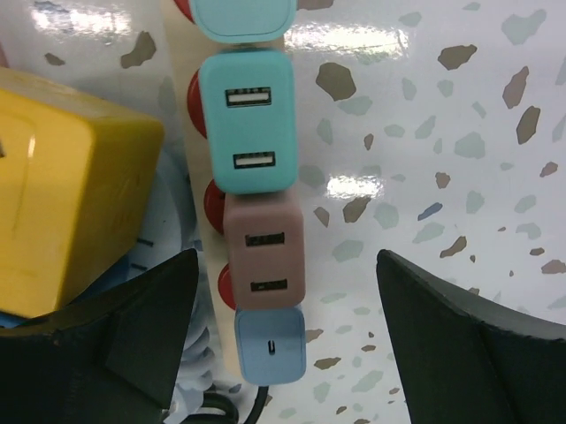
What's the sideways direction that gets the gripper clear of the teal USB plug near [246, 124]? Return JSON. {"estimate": "right"}
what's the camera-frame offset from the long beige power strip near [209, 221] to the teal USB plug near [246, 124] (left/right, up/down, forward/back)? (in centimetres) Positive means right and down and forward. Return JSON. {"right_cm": 2.5, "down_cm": -2.8, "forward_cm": -6.3}
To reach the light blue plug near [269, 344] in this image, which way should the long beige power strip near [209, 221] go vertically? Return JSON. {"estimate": "down"}
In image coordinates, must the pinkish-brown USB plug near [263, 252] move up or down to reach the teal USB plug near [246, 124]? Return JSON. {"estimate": "up"}
